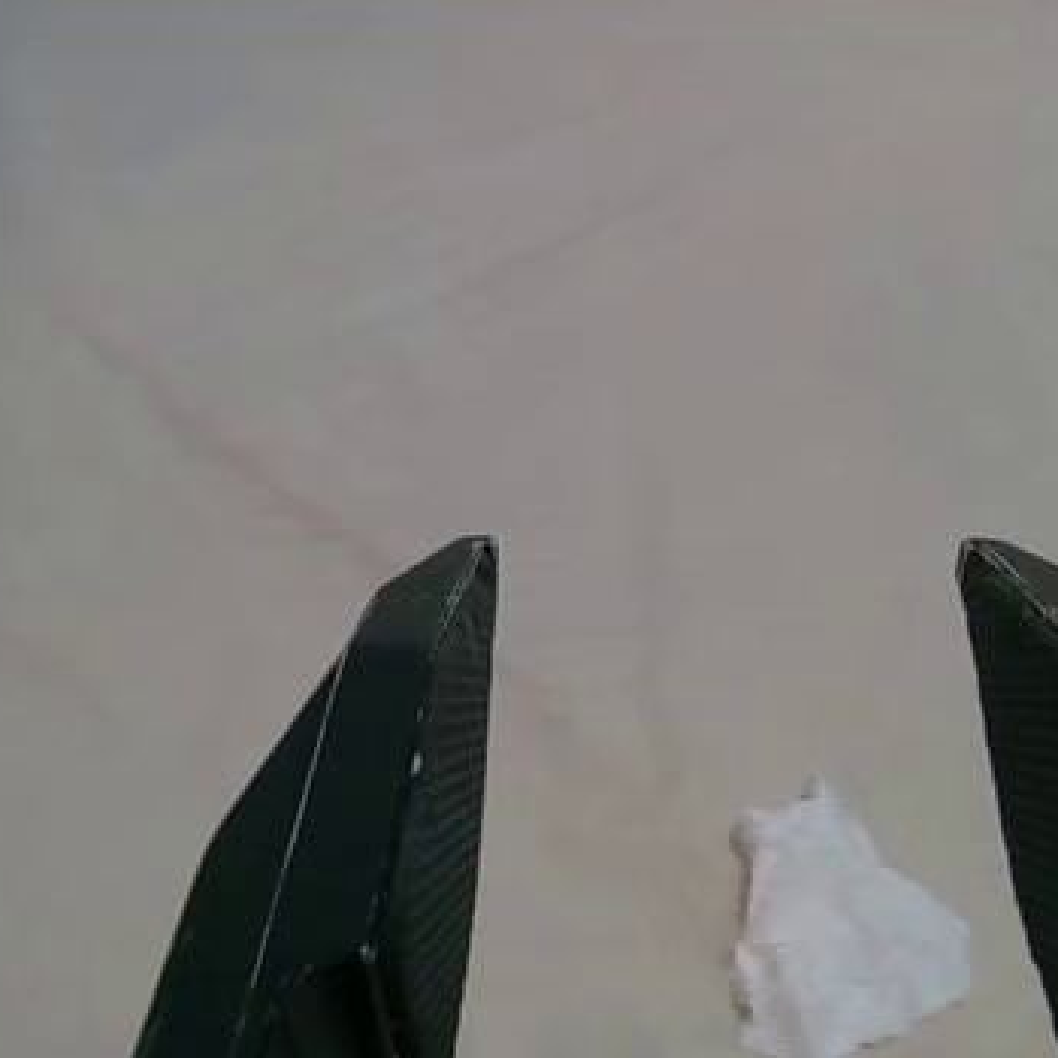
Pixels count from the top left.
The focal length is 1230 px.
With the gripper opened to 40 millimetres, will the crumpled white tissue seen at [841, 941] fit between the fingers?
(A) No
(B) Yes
(A) No

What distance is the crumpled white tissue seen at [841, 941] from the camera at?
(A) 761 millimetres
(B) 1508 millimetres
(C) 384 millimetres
(C) 384 millimetres

